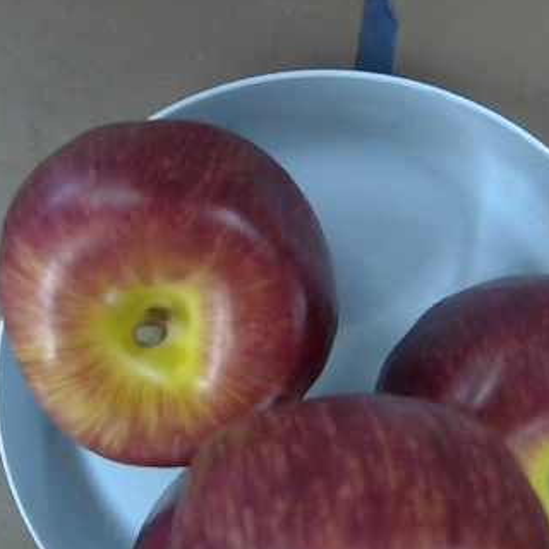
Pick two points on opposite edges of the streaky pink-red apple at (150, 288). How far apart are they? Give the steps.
Physical size ≈ 6.9 cm
Edge pixels: (20, 365), (304, 199)
Size in the image = sqrt((304 - 20)^2 + (365 - 199)^2) = 329 px
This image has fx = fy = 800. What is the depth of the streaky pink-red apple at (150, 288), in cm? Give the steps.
Distance from the camera = focal length * physical size / size in the image = 800 * 6.9 / 329 = 16.8 cm
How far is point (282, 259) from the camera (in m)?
0.160
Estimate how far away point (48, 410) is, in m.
0.167
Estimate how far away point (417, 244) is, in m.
0.219
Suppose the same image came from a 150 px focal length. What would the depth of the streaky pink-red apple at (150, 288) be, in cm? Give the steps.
Distance from the camera = focal length * physical size / size in the image = 150 * 6.9 / 329 = 3.1 cm
